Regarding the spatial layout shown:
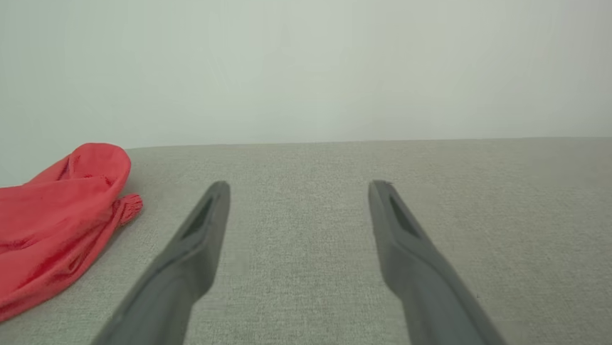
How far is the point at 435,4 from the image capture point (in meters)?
0.580

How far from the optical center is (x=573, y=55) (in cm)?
61.9

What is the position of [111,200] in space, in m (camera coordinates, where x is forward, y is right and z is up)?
(0.303, -0.176, -0.025)

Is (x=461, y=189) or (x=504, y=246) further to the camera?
(x=461, y=189)

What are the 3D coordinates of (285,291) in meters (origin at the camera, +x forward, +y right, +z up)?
(0.251, -0.016, -0.087)

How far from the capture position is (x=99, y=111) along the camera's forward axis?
0.641m

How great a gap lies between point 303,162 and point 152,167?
0.193 meters

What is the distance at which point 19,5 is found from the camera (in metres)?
0.560

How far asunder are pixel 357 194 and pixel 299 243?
3.71 inches

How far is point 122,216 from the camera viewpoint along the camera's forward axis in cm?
31.3

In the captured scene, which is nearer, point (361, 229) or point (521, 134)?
point (361, 229)

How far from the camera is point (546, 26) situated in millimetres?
598

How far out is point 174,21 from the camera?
0.579 metres

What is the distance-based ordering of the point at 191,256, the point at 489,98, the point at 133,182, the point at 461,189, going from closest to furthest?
the point at 191,256, the point at 461,189, the point at 133,182, the point at 489,98

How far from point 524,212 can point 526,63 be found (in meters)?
0.424

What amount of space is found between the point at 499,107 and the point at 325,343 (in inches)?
23.89

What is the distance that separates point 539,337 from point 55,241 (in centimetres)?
35.2

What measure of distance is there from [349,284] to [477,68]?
53.2cm

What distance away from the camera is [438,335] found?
7.0 cm

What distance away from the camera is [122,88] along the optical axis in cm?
62.4

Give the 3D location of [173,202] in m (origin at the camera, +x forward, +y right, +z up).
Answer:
(0.354, -0.138, -0.030)

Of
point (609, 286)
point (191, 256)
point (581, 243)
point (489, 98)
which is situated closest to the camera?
point (191, 256)
